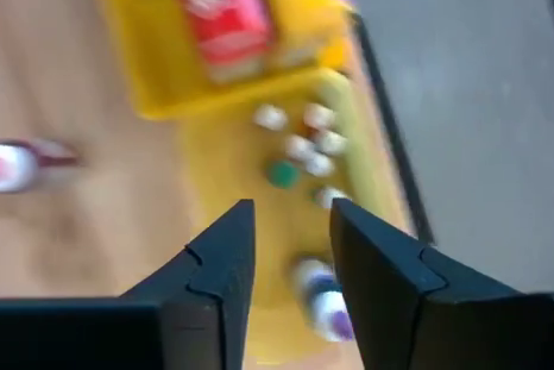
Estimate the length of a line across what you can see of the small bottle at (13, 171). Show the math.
Physical size ≈ 3.2 cm
Endpoints: (12, 140), (14, 191)
Size in the image = √((14 - 12)² + (191 - 140)²) = 51 px
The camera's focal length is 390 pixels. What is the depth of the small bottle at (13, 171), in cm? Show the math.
Depth = focal length × physical size / size in the image = 390 × 3.2 / 51 = 24.5 cm
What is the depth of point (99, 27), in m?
0.32
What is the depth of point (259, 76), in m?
0.28
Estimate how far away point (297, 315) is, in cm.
31.0
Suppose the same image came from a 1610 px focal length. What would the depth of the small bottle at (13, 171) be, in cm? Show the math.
Depth = focal length × physical size / size in the image = 1610 × 3.2 / 51 = 101.0 cm
